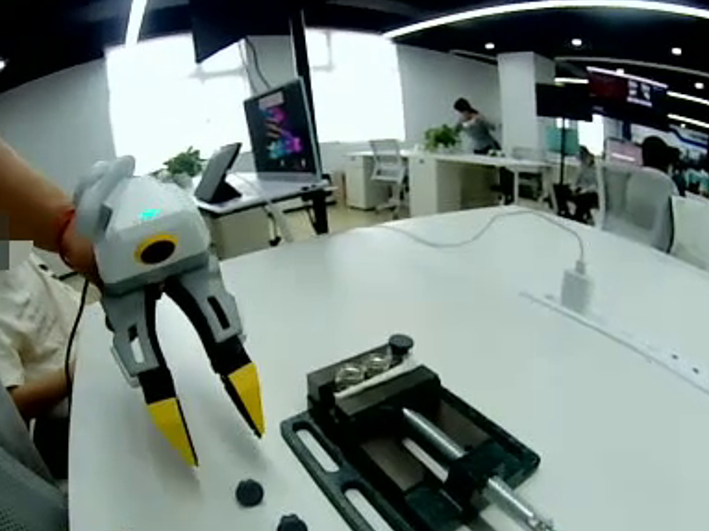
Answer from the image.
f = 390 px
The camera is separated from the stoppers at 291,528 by 184 millimetres.
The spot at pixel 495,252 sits 702 millimetres from the camera.
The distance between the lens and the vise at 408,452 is 226 millimetres.
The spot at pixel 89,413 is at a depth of 300 millimetres.
